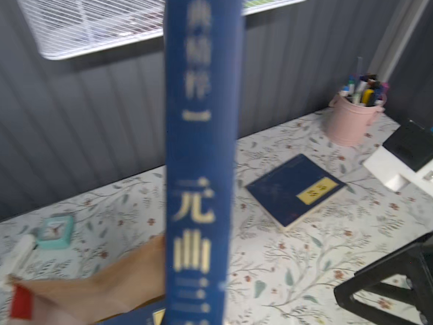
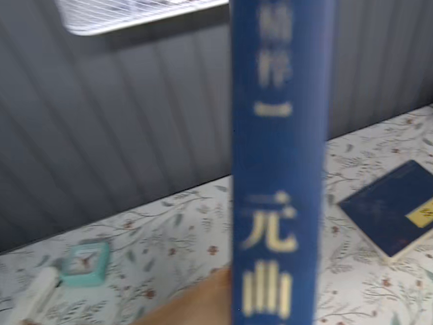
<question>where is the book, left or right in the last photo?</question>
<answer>right</answer>
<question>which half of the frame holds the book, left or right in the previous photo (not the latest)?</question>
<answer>right</answer>
